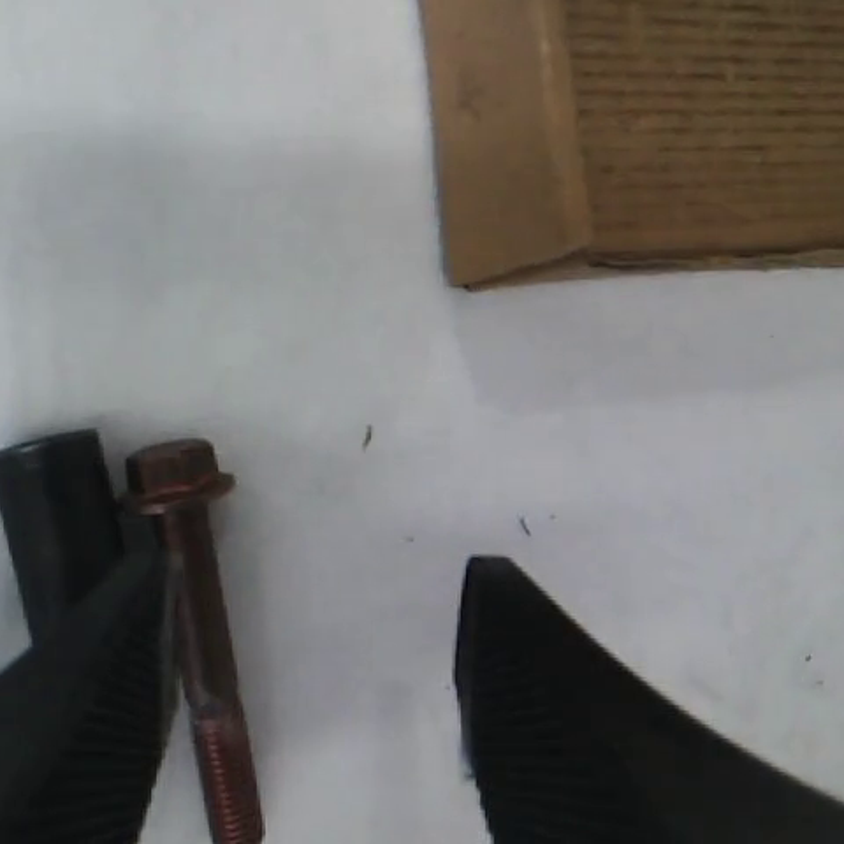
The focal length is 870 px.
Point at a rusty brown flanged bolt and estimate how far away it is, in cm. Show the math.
Pixel: (174, 475)
Edges: (174, 442), (206, 807)
Size in pixels = √((206 − 174)² + (807 − 442)²) = 366 px
True size ≈ 6.7 cm
Depth = focal length × true size ÷ size in pixels = 870 × 6.7 ÷ 366 = 15.9 cm
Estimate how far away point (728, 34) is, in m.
0.205
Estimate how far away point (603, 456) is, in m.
0.192
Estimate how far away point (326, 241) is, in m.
0.170
